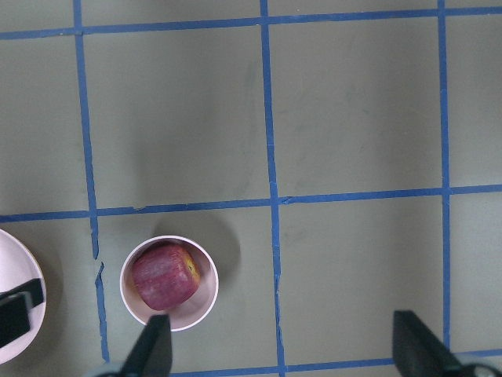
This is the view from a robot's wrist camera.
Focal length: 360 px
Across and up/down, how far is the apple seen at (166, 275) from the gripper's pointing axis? Move 0.117 m left and 0.072 m down.
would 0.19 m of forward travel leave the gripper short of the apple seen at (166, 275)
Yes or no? yes
